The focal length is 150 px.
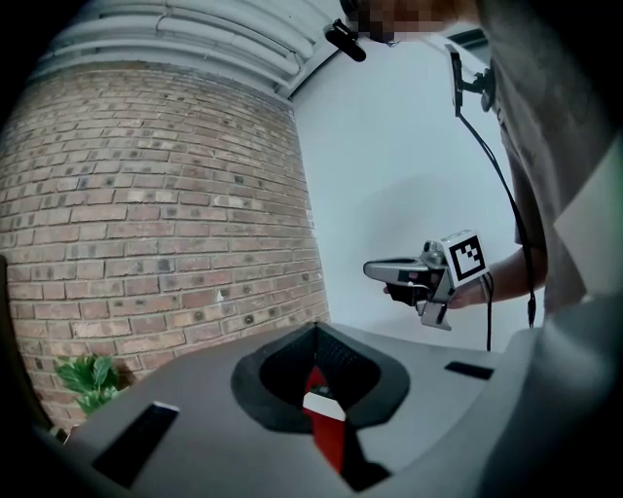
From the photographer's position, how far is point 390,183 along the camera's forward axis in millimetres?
578

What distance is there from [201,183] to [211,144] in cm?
22.4

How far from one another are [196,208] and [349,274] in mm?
733

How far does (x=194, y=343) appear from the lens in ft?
1.18

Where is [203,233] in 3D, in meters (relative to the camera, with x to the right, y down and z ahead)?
(-0.381, -0.058, 0.458)

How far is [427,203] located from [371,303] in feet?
1.67

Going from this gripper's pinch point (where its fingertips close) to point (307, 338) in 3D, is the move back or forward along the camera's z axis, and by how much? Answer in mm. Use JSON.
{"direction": "back", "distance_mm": 18}

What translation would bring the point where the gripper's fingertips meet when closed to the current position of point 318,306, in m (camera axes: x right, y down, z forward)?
(0.038, 0.255, 0.652)

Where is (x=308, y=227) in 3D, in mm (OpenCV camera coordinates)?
(-13, -130, 823)

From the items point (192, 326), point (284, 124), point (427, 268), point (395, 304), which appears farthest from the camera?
point (284, 124)

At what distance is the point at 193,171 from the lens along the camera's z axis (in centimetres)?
44.8

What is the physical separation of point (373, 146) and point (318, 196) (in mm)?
404

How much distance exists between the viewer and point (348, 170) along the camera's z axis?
71.1 centimetres

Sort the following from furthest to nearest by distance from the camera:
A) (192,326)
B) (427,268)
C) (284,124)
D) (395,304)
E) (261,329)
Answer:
1. (284,124)
2. (395,304)
3. (261,329)
4. (192,326)
5. (427,268)

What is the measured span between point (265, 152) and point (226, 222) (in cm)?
48.3

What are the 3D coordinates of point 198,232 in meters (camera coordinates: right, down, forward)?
(-0.397, -0.061, 0.445)

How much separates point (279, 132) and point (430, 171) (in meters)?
0.91

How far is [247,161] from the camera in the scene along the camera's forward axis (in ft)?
2.05

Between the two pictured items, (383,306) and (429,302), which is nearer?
(429,302)

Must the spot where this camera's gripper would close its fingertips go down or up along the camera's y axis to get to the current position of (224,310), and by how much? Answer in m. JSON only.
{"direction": "down", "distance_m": 0.163}

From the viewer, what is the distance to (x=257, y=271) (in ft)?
1.89

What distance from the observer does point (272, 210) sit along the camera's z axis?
0.68 metres

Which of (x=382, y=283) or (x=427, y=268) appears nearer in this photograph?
(x=427, y=268)

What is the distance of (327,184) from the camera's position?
79.6cm

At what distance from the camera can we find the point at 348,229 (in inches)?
28.50

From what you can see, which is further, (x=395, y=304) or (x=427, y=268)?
(x=395, y=304)

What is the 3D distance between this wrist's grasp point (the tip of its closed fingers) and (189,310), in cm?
50.5
